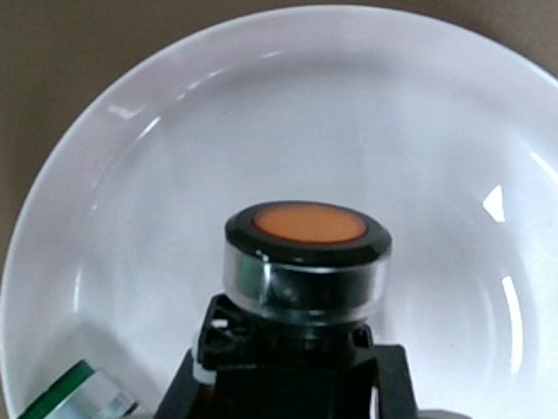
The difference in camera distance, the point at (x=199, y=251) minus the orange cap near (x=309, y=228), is six centimetres.
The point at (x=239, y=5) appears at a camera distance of eighteen centimetres.
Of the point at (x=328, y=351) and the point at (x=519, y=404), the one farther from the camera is the point at (x=519, y=404).
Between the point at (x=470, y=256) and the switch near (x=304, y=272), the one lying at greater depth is the point at (x=470, y=256).
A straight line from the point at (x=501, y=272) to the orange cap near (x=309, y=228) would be seven centimetres long.
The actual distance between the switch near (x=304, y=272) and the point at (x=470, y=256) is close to seven centimetres.
